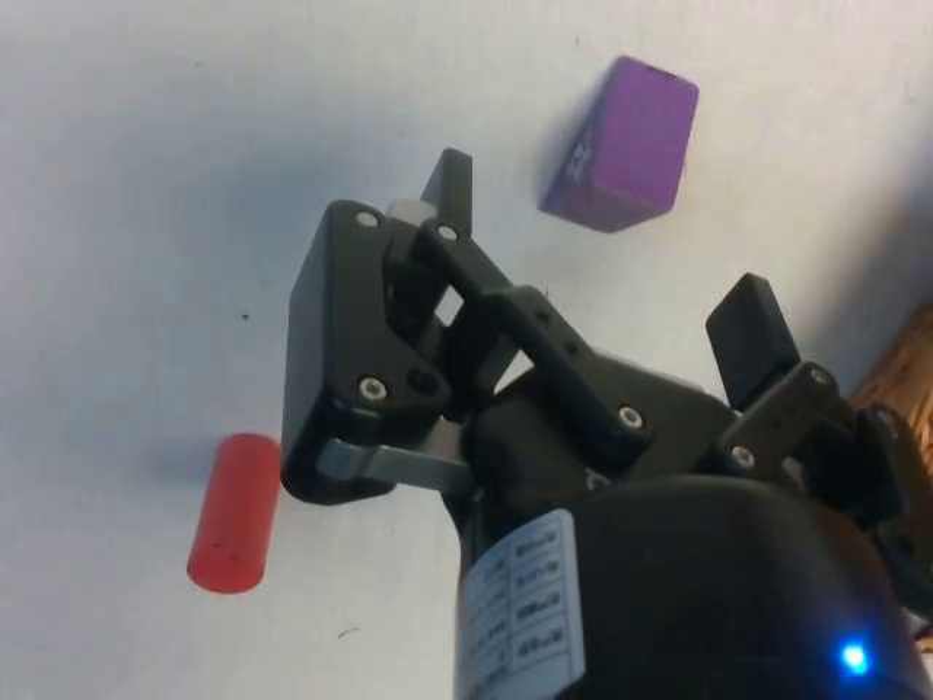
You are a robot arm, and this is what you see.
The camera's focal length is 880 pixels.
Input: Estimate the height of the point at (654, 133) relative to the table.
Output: 0.7 inches
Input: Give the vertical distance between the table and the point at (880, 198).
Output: 0.0 inches
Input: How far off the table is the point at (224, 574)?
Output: 2.5 inches
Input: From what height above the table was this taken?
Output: 10.3 inches
